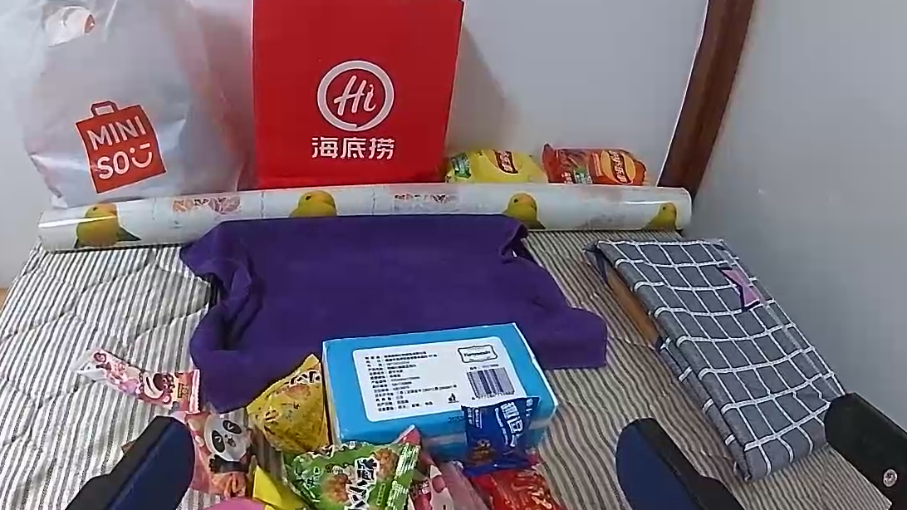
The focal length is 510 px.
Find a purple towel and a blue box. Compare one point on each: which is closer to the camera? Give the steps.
Purple towel: pixel (306, 281), depth ≈ 51.1 cm
Blue box: pixel (384, 383), depth ≈ 34.4 cm
Compare the depths: 34.4 < 51.1
Closer: blue box
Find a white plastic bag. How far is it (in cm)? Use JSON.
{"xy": [122, 113], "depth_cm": 45.7}
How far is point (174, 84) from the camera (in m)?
0.457
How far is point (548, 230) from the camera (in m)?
0.656
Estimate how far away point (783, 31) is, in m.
0.547
